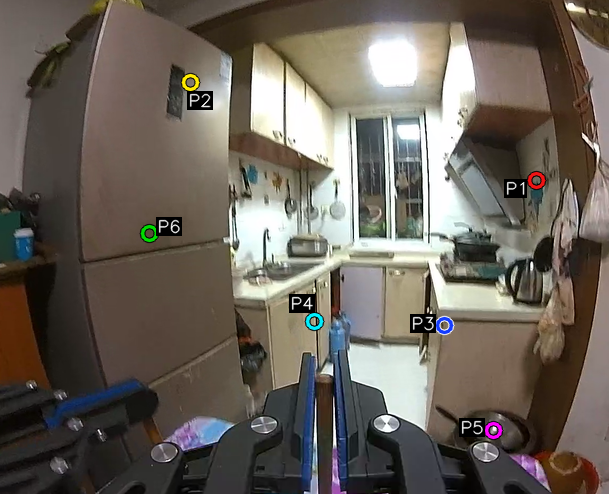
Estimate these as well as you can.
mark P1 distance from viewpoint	1.36 metres
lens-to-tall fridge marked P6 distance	0.79 metres
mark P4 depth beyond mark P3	0.94 metres
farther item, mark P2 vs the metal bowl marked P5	the metal bowl marked P5
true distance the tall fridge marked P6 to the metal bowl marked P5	1.52 metres
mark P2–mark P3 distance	1.31 metres
